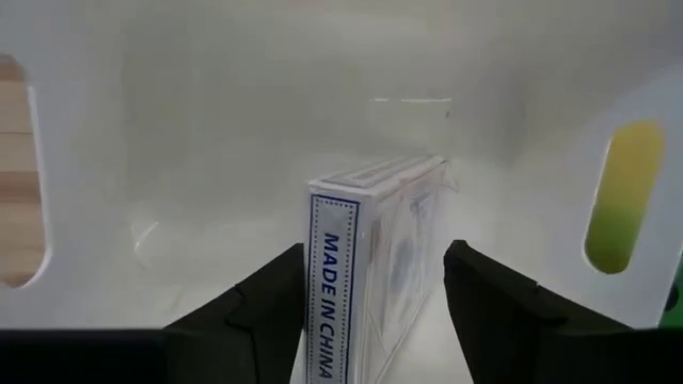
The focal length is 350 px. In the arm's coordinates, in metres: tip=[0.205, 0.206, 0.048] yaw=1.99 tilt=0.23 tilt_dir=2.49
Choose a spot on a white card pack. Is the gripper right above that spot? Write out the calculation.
White card pack: at (358, 266)
Going straight down, the gripper lands at: (341, 207)
Gap right in the picture ≈ -0.012 m (measured in the arm's xy plane; from this camera angle, the point appears right of the landing spot)
Gap up in the picture ≈ 0.008 m (measured in the arm's xy plane; from this camera angle, the point appears below the landing spot)
Picture right, in the arm's axes = (cos(yaw), sin(yaw)) = (cos(1.99), sin(1.99)) = (-0.407, 0.913)
Picture up, in the arm's axes = (-sin(yaw), cos(yaw)) = (-0.913, -0.407)
Move = gap right · picture right + gap up · picture up = -0.012 · (-0.407, 0.913) + 0.008 · (-0.913, -0.407) = (-0.002, -0.014) m
Target = tip + move = (0.205, 0.206) + (-0.002, -0.014) = (0.203, 0.192) m
Length of the move = √((-0.002)² + (-0.014)²) = 0.014 m
Lined up (within 0.02 m)? 0.014 < 0.02, so yes
